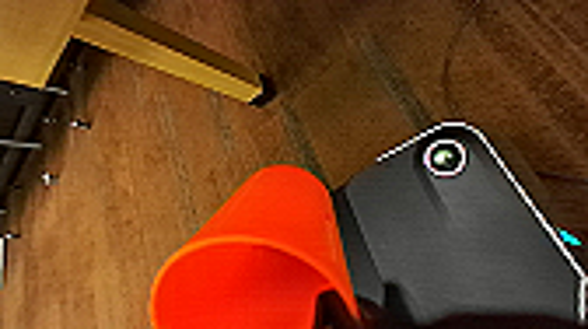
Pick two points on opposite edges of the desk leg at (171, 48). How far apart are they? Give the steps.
Physical span ≈ 8.3 cm
Edges: (164, 69), (177, 36)
Span in pixels = √((177 − 164)² + (69 − 36)²) = 35 px
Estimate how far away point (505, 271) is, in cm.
38.1
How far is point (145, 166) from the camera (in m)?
1.629
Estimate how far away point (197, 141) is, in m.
1.349
